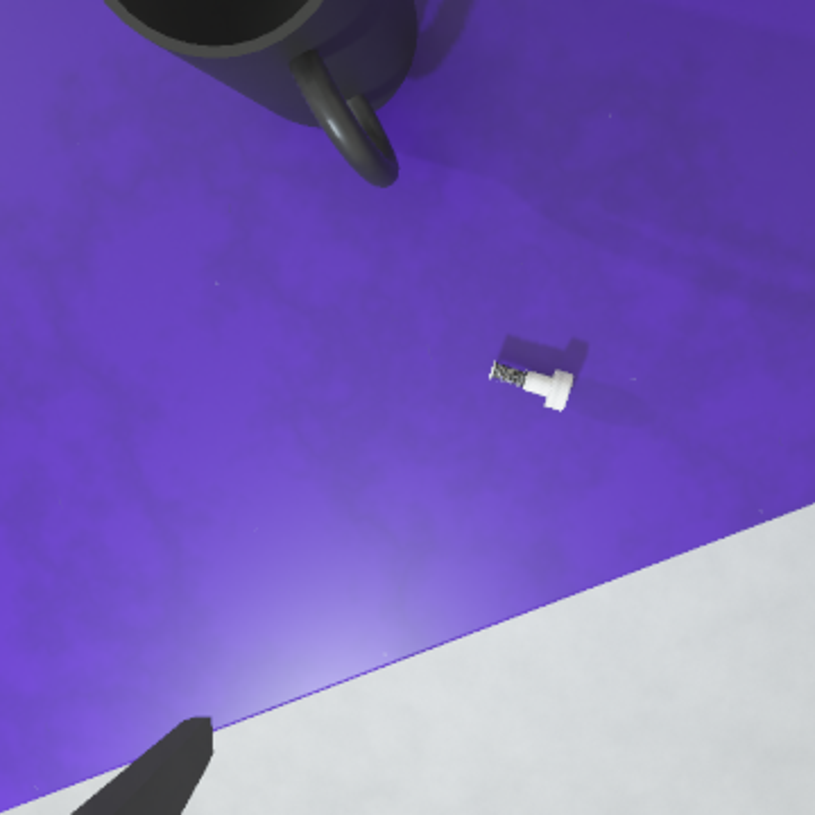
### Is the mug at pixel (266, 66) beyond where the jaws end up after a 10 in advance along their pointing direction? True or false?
False

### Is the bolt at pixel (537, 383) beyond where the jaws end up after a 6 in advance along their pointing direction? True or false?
True

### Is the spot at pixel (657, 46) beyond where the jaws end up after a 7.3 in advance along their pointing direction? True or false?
True

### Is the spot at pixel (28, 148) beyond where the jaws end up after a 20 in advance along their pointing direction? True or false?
False

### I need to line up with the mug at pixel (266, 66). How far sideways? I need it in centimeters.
left by 7.6

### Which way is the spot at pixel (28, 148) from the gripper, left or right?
left

